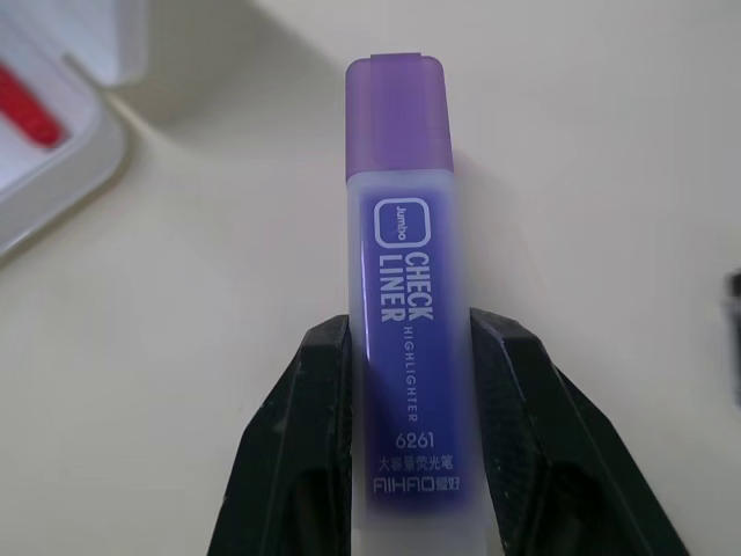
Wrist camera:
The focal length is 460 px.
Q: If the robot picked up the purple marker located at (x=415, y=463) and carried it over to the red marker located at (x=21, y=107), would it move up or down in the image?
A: Up.
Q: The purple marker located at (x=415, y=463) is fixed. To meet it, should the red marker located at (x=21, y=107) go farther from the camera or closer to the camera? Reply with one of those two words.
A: Closer.
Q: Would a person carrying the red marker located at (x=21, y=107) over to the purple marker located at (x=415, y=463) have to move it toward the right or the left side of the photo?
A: Right.
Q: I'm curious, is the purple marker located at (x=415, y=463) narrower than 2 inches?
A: Yes.
